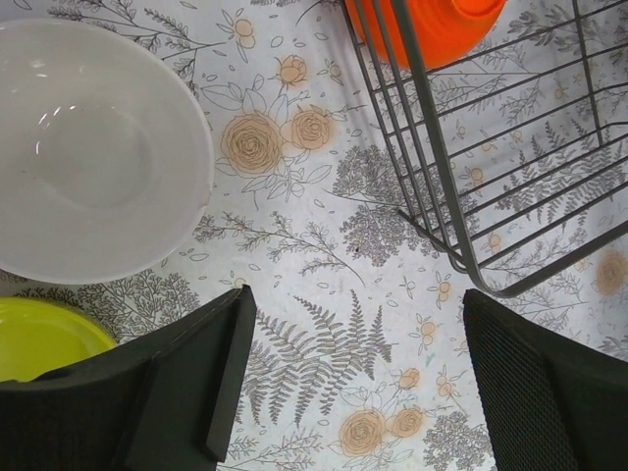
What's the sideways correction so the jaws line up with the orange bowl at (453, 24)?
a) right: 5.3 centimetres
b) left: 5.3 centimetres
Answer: a
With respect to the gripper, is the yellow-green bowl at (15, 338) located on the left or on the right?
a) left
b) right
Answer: a
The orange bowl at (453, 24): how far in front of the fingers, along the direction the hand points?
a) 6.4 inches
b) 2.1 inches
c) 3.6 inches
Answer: a
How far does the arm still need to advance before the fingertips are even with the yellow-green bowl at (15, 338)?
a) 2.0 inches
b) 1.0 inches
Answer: b
